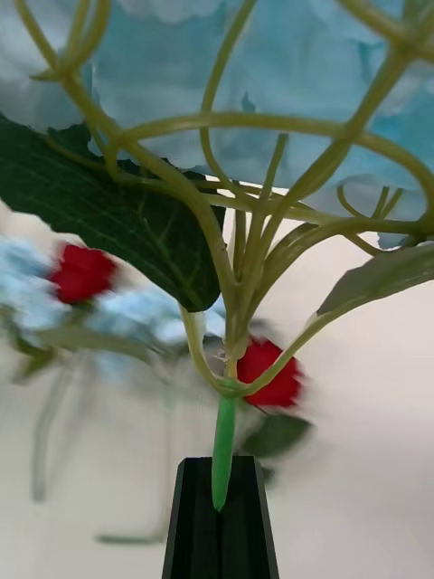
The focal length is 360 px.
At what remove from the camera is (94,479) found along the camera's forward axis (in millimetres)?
405

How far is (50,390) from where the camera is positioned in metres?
0.44

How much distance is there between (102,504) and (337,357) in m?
0.31

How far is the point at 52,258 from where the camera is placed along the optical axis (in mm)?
470

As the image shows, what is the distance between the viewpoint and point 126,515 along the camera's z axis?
39.0 centimetres

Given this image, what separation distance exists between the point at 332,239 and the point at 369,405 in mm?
185

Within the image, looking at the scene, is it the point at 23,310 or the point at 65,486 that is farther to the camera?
the point at 65,486

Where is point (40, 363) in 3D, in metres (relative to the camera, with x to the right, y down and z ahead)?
(-0.175, 0.074, 0.359)

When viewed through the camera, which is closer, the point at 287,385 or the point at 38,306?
the point at 287,385

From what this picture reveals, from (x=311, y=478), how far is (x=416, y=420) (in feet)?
0.40

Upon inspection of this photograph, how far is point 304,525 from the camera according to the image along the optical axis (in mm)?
356

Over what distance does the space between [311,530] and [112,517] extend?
215 mm

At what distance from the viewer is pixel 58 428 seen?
425 millimetres

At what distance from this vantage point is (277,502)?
1.198 feet

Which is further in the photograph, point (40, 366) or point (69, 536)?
point (69, 536)

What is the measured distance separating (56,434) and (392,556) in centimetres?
37.9

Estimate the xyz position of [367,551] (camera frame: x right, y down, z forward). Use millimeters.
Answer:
(151, 254, 342)

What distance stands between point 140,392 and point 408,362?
29.5 centimetres

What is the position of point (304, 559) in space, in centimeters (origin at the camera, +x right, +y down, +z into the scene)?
(9.2, 26.8, 35.0)

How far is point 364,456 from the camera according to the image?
0.36 meters

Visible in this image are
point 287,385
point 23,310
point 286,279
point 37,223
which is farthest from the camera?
point 37,223

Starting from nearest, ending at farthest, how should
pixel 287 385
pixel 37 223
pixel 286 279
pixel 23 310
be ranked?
pixel 287 385, pixel 23 310, pixel 286 279, pixel 37 223

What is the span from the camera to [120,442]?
1.337ft
